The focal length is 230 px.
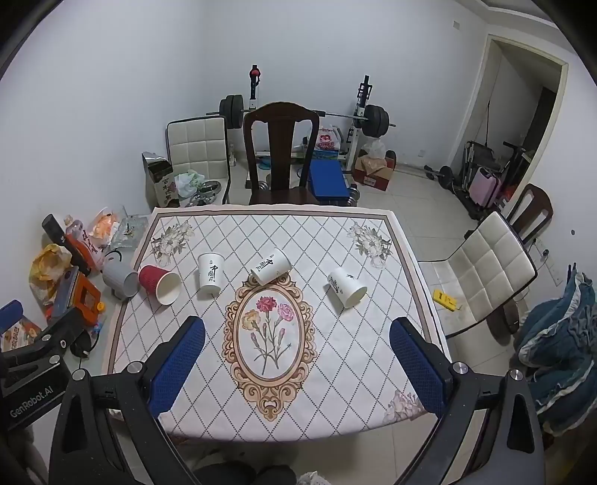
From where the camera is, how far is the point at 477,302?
0.873 m

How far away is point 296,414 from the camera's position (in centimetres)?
40.1

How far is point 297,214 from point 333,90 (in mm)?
1849

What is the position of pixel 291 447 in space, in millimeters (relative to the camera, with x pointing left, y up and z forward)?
(26, -952, 834)

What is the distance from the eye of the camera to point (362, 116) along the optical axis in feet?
5.996

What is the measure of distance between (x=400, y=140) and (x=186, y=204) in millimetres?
2424

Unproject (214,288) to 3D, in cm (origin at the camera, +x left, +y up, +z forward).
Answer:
(20.5, -8.7, 54.5)

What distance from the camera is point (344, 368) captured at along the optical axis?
47.4 centimetres

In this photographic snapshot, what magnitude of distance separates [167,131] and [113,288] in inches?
45.42

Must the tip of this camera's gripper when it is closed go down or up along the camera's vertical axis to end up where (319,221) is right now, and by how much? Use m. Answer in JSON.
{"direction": "up", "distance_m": 0.144}

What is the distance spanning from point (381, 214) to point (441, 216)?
1.783 metres

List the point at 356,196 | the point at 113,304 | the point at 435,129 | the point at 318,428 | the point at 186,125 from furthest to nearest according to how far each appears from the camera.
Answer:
1. the point at 435,129
2. the point at 356,196
3. the point at 186,125
4. the point at 113,304
5. the point at 318,428

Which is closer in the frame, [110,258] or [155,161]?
[110,258]

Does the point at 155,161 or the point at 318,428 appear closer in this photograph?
the point at 318,428

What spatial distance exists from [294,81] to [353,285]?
2.091m

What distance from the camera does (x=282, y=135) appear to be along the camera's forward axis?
117.7cm

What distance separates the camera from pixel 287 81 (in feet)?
5.671

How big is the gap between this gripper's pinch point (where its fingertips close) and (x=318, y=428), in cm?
41.9

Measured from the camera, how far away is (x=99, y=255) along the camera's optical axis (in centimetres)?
54.1

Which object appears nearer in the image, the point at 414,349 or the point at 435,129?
the point at 414,349

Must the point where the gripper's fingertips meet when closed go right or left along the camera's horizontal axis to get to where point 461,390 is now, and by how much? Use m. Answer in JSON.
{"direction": "right", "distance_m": 0.055}

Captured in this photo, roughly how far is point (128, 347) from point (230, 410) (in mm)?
306

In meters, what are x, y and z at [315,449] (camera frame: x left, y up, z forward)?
(-0.094, -0.967, 0.831)

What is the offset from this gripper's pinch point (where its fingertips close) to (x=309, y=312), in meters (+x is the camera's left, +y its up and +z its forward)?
(-0.030, -0.110, 0.430)

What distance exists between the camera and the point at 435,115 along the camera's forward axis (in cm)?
200.9

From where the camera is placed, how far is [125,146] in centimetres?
78.2

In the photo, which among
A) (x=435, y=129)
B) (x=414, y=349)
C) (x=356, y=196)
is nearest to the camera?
(x=414, y=349)
